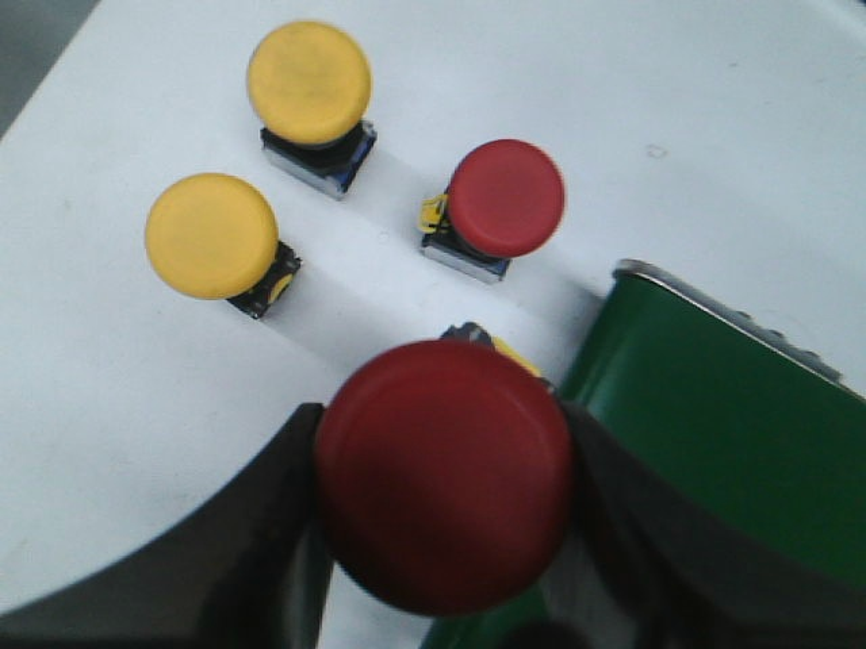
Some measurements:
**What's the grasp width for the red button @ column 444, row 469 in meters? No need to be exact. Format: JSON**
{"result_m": 0.04}

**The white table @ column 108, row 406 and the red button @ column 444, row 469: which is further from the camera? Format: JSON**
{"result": "white table"}

